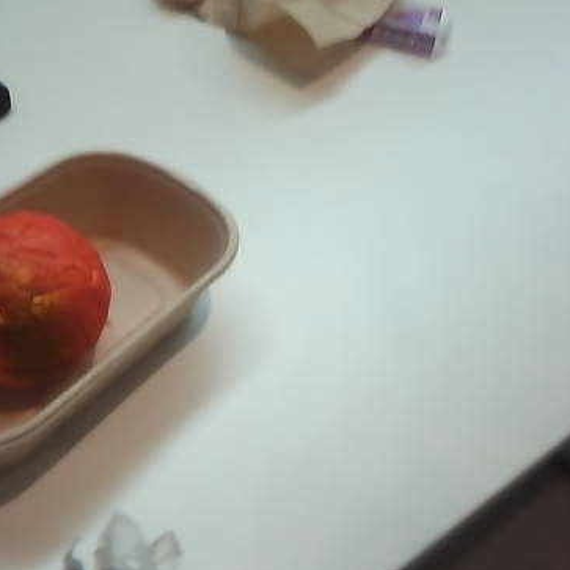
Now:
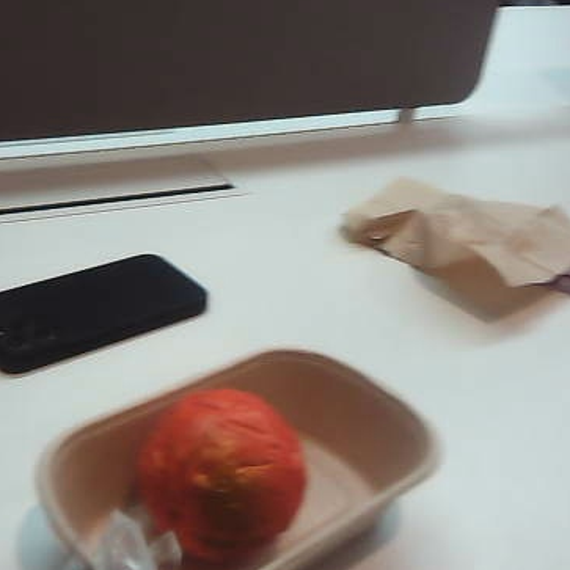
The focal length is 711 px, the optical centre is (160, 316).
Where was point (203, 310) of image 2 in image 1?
[5, 110]
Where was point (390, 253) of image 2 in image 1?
[205, 18]
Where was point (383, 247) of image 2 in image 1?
[199, 11]
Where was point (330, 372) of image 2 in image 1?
[133, 173]
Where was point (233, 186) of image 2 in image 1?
out of view
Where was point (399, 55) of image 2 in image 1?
out of view
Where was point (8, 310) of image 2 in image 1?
out of view
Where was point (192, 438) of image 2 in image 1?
out of view
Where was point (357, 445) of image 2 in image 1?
[166, 243]
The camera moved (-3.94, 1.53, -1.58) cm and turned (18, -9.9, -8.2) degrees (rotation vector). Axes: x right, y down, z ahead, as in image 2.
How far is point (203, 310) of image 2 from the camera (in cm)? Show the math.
In image 1: (5, 110)
Lens distortion: small
Without the rotation = (5, 110) rotated by (-18, 9.9, 8.2) degrees = (148, 330)
Shift in x = 148 - 203 = -55 px
Pixels from centre = 148 - 160 = -12 px
Depth = (focal length * move right - pixels from centre * move ahead) / shift = (711 * (-3.94) - (-12) * (-1.58)) / (-55) = (-2801.34 - 18.96) / (-55) = -2820.3 / (-55) = 51.3 cm
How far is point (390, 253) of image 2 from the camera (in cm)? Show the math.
In image 1: (205, 18)
Lens distortion: small
Without the rotation = (205, 18) rotated by (-18, 9.9, 8.2) degrees = (349, 269)
Shift in x = 349 - 390 = -41 px
Pixels from centre = 349 - 160 = 189 px
Depth = (focal length * move right - pixels from centre * move ahead) / shift = (711 * (-3.94) - 189 * (-1.58)) / (-41) = (-2801.34 - (-298.62)) / (-41) = -2502.72 / (-41) = 61.0 cm
